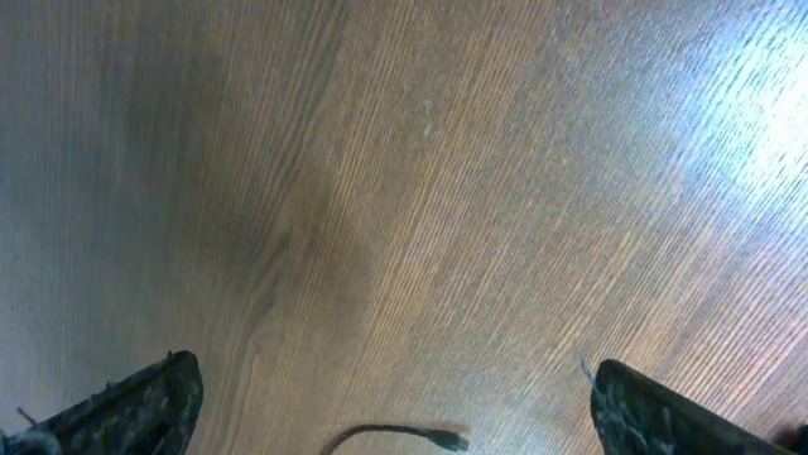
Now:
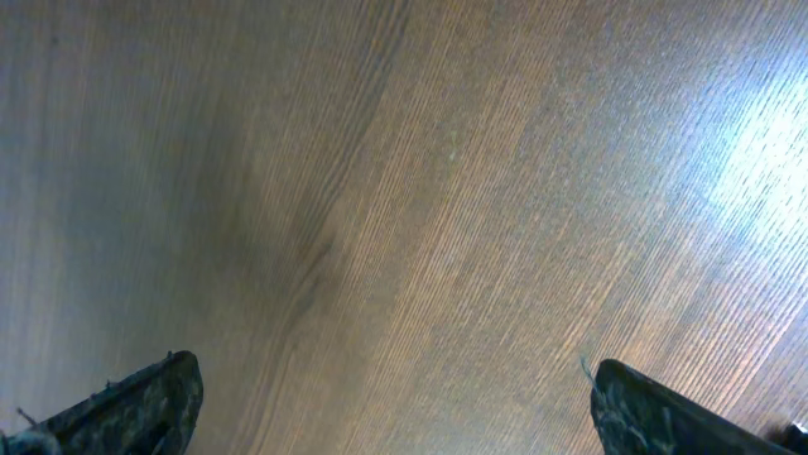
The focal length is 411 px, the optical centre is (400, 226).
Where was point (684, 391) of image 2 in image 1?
[691, 391]
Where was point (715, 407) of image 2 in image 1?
[723, 407]
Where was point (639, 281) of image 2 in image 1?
[647, 275]
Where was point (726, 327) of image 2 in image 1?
[743, 325]
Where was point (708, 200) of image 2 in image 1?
[735, 181]
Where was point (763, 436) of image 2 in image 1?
[771, 436]
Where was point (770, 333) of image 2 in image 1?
[793, 330]
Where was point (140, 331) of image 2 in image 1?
[84, 335]
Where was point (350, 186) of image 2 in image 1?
[306, 169]
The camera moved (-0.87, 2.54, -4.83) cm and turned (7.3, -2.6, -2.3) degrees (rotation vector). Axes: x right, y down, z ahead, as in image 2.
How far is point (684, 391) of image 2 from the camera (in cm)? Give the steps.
Same point in image 1: (691, 391)
Lens distortion: small
Corrected for the turn = (691, 391) rotated by (-7.3, 2.6, 2.3) degrees = (732, 476)
Shift in y = 476 - 391 = 85 px
Pixels from centre = 476 - 226 = 250 px
Depth = (focal length * move down - pixels from centre * move ahead) / shift = (411 * 2.54 - 250 * (-4.83)) / 85 = (1043.94 - (-1207.5)) / 85 = 2251.44 / 85 = 26.5 cm
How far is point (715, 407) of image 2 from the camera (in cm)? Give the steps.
Same point in image 1: (723, 407)
Lens distortion: small
Corrected for the turn = (723, 407) rotated by (-7.3, 2.6, 2.3) degrees = (770, 498)
Shift in y = 498 - 407 = 91 px
Pixels from centre = 498 - 226 = 272 px
Depth = (focal length * move down - pixels from centre * move ahead) / shift = (411 * 2.54 - 272 * (-4.83)) / 91 = (1043.94 - (-1313.76)) / 91 = 2357.7 / 91 = 25.9 cm
